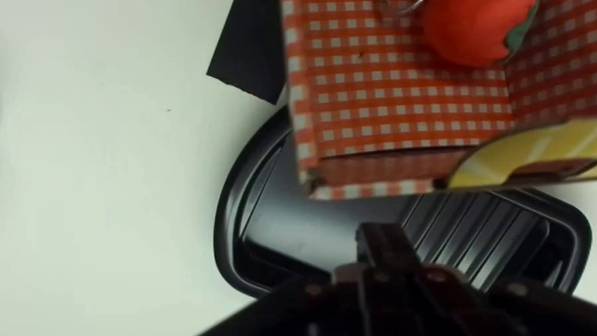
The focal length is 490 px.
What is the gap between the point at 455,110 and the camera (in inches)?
12.61

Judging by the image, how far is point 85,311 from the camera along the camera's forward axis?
39.1 centimetres

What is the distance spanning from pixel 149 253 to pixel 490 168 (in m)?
0.263

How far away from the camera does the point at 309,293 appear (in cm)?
11.7

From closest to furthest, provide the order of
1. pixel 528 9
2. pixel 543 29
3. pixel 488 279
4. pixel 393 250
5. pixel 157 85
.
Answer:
1. pixel 393 250
2. pixel 528 9
3. pixel 543 29
4. pixel 157 85
5. pixel 488 279

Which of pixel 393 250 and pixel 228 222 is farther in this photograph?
pixel 228 222

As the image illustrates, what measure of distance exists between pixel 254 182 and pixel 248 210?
2.6cm

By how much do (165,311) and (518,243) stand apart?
28.2 cm

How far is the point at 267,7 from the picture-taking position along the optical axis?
314 millimetres

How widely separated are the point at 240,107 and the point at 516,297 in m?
0.247

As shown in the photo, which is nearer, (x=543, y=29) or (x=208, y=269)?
(x=543, y=29)

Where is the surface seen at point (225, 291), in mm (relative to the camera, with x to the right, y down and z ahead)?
(-59, 99, 384)

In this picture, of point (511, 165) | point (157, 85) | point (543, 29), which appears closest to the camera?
point (511, 165)

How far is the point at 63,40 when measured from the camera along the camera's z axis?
1.053 feet

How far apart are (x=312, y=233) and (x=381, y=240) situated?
0.698 feet

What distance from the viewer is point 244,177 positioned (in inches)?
12.51

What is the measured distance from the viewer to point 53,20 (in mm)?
317

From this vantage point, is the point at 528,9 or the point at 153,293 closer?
the point at 528,9

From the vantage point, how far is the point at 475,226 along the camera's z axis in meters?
0.359

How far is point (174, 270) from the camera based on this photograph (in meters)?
0.378

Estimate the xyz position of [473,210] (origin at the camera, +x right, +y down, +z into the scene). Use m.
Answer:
(0.127, 0.031, 0.355)

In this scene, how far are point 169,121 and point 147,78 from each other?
0.104 feet

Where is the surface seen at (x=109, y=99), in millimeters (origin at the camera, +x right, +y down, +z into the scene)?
(-130, -47, 334)
